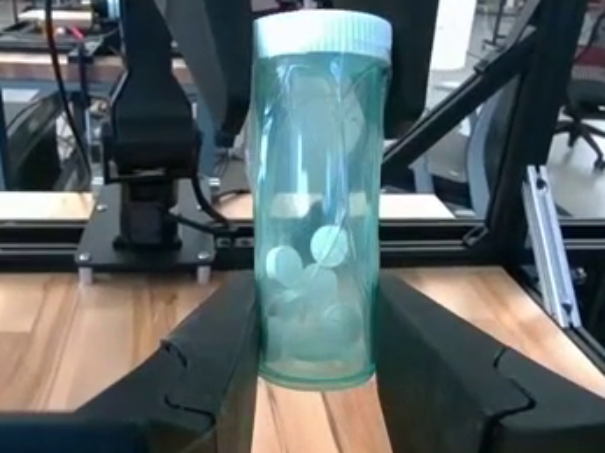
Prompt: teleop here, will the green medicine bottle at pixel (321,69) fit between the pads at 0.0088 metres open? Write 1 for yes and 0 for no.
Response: 0

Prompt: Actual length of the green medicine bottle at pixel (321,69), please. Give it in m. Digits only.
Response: 0.064

